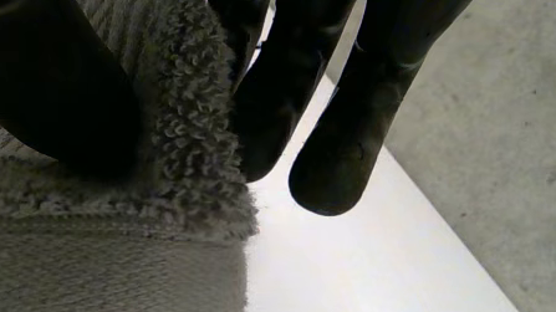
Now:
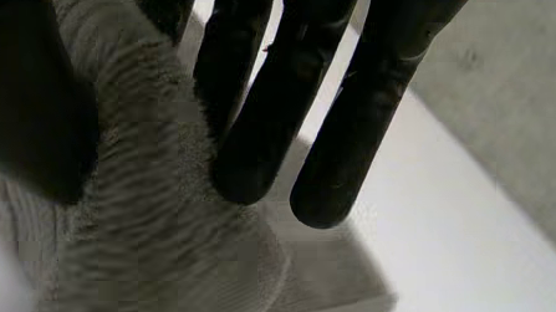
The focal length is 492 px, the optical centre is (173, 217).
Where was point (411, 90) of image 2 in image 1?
[331, 80]
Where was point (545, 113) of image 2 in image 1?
[469, 111]
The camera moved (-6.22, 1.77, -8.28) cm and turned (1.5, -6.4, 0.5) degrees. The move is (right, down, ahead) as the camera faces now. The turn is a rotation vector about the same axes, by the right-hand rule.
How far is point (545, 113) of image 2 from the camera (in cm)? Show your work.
In image 1: (469, 111)
Lens distortion: small
Corrected for the turn = (469, 111) rotated by (-1.5, 6.4, -0.5) degrees = (547, 114)
Shift in x = 547 − 545 = 2 px, too small to triangulate
Depth by eye ≈ 54.1 cm
